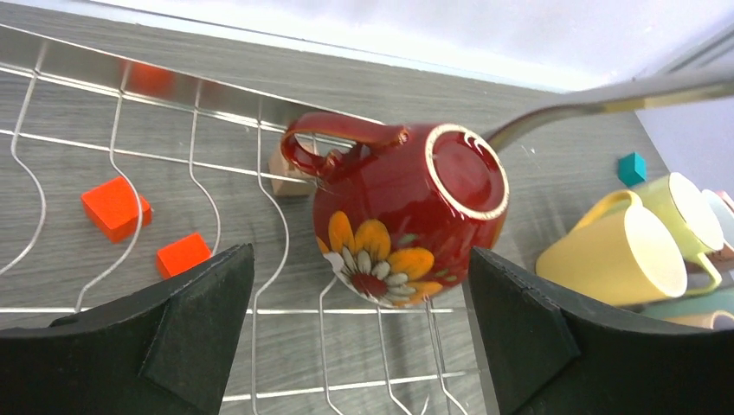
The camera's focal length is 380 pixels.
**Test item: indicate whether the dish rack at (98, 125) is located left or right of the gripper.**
left

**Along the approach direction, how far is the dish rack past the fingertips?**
4.5 in

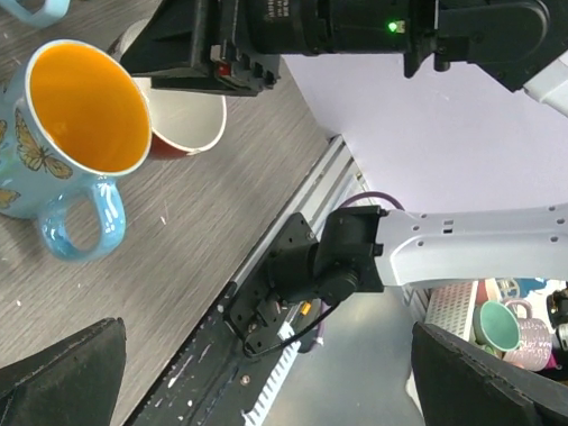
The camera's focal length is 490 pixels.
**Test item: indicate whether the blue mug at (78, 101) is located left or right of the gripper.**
left

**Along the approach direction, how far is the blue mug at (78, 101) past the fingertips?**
8.6 in

